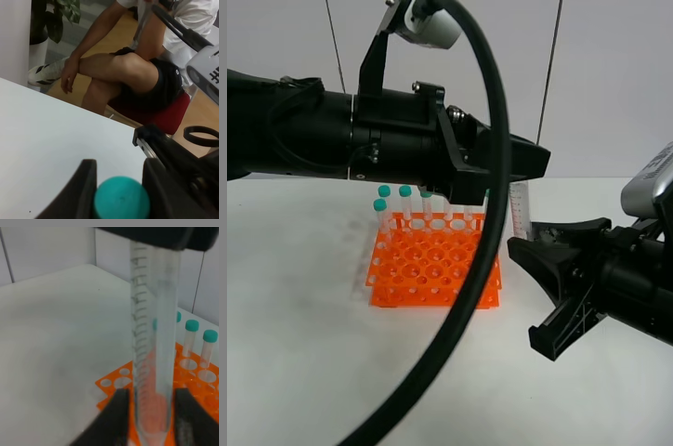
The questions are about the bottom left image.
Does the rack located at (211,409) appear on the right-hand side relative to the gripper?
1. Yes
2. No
1
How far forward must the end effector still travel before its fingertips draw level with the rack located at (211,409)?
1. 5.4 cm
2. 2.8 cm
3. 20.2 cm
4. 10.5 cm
3
